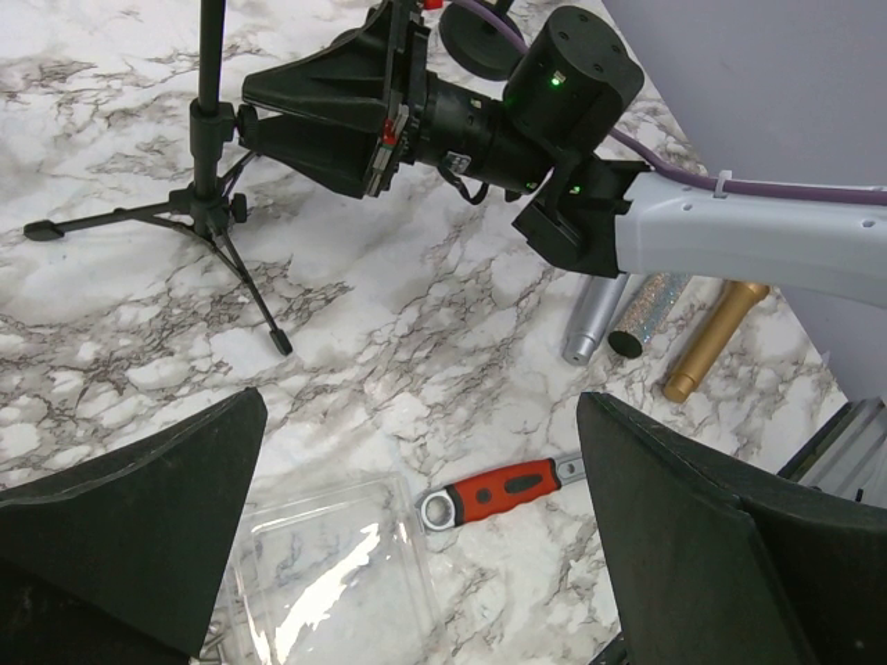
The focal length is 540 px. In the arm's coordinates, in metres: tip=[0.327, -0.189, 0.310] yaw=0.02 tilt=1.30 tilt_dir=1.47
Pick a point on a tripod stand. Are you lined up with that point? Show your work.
Tripod stand: pixel (208, 201)
Going straight down, the gripper lands at: (281, 507)
Offset right in the picture ≈ -0.082 m
Offset up in the picture ≈ 0.196 m
Picture right, in the arm's axes = (cos(yaw), sin(yaw)) = (cos(0.02), sin(0.02)) = (1.000, 0.020)
Picture up, in the arm's axes = (-sin(yaw), cos(yaw)) = (-0.020, 1.000)
Move = offset right · picture right + offset up · picture up = -0.082 · (1.000, 0.020) + 0.196 · (-0.020, 1.000) = (-0.086, 0.194) m
Target = tip + move = (0.327, -0.189) + (-0.086, 0.194) = (0.241, 0.005) m
Distance to move = √((-0.086)² + 0.194²) = 0.212 m
Lined up (within 0.02 m)? 0.212 ≥ 0.02, so no
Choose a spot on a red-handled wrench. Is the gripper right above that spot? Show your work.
Red-handled wrench: pixel (485, 495)
Going straight down, the gripper lands at: (281, 507)
Offset right in the picture ≈ 0.159 m
Offset up in the picture ≈ 0.015 m
Picture right, in the arm's axes = (cos(yaw), sin(yaw)) = (cos(0.02), sin(0.02)) = (1.000, 0.020)
Picture up, in the arm's axes = (-sin(yaw), cos(yaw)) = (-0.020, 1.000)
Move = offset right · picture right + offset up · picture up = 0.159 · (1.000, 0.020) + 0.015 · (-0.020, 1.000) = (0.159, 0.018) m
Target = tip + move = (0.327, -0.189) + (0.159, 0.018) = (0.486, -0.171) m
Distance to move = √(0.159² + 0.018²) = 0.160 m
Lined up (within 0.02 m)? 0.160 ≥ 0.02, so no
